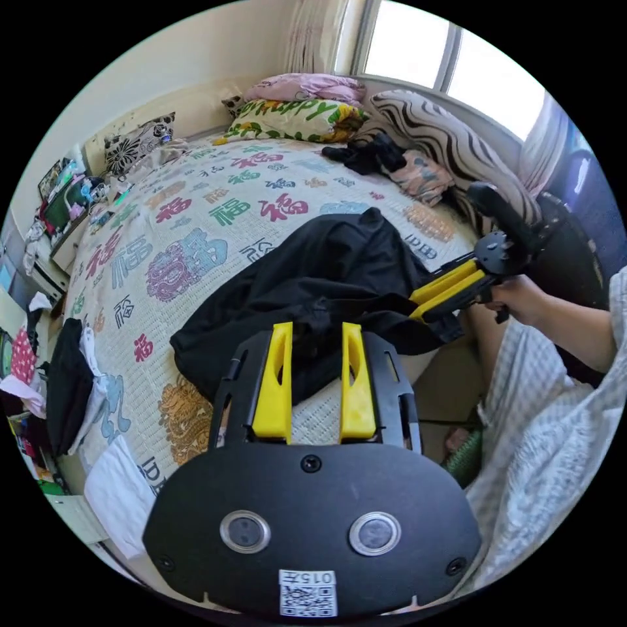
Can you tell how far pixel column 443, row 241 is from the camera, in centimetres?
50.4 cm
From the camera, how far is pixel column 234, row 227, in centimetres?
42.7 cm
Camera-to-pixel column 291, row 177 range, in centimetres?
56.5 cm
